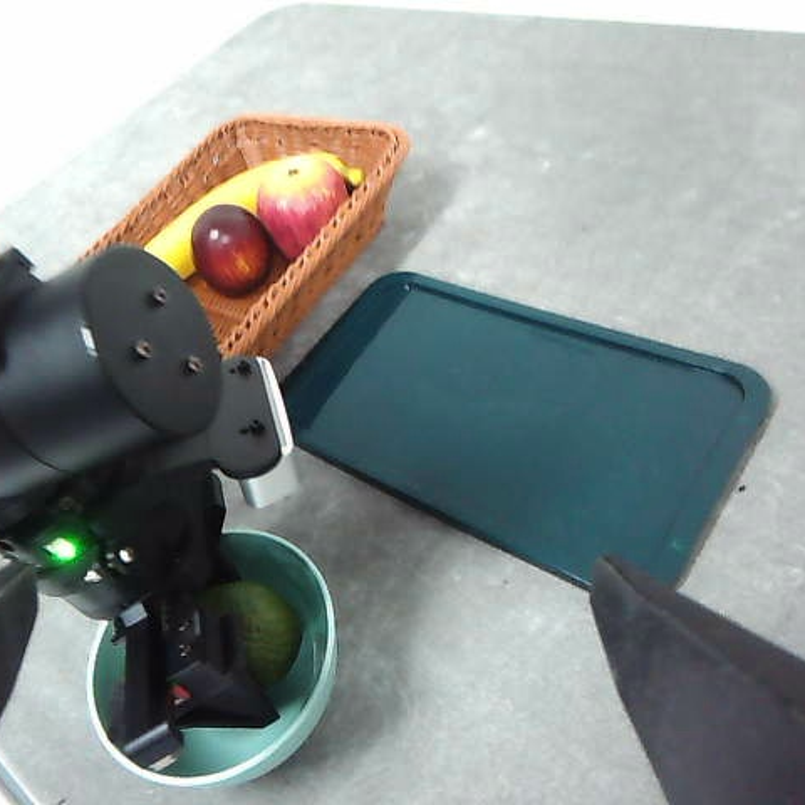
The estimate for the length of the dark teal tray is 0.268 m.
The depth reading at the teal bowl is 0.347 m.
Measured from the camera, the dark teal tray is 0.429 m away.
